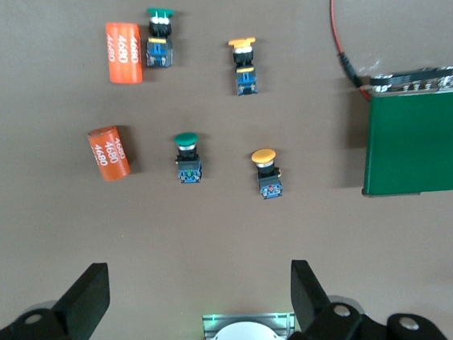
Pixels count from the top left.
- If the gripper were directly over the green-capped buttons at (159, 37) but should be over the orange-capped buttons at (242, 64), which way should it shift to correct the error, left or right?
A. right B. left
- A
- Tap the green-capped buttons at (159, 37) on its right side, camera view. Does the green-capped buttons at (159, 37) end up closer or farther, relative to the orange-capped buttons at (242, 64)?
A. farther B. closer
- A
